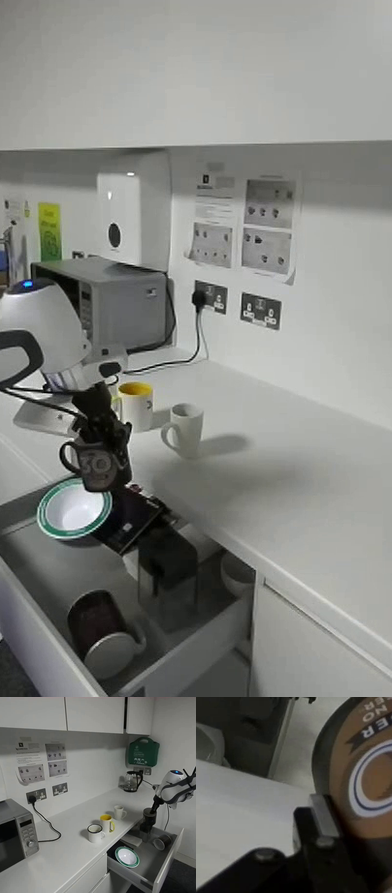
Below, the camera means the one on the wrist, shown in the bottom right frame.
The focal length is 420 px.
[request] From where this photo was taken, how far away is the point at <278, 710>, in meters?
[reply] It's 0.312 meters away.
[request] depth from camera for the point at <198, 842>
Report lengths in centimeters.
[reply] Roughly 34.7 centimeters.
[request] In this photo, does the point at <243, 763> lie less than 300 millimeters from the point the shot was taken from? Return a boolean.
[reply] False
